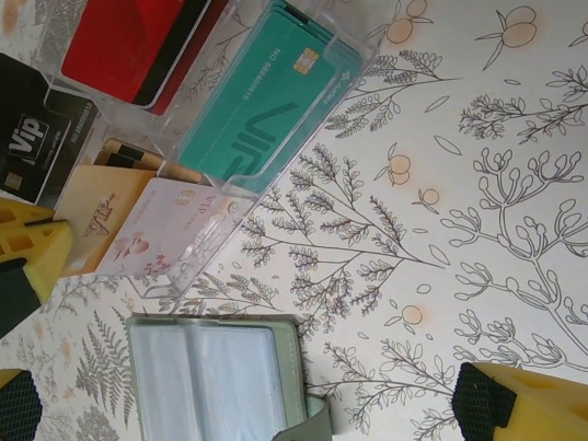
(1) is the black card at (32,130) left of your jaws?
Solution: yes
(2) The card holder at (223,408) right of hand?
Solution: no
(3) Considering only up and down in the image, which one takes the gripper away from the card holder at (223,408)?
Solution: up
